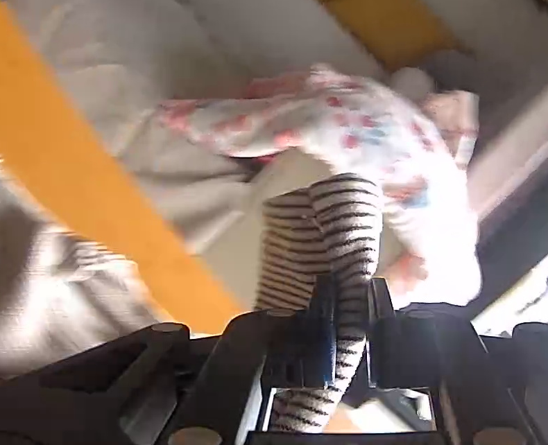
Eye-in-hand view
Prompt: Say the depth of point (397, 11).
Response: It's about 4.5 feet away.

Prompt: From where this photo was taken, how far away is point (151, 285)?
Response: Depth: 1.2 feet.

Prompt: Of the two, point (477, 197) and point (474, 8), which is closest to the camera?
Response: Point (477, 197) sits closer.

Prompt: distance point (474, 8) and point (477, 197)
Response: Straight line: 2.4 feet.

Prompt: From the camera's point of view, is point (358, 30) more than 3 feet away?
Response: Yep

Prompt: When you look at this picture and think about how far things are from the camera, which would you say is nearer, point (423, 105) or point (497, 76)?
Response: That's point (423, 105).

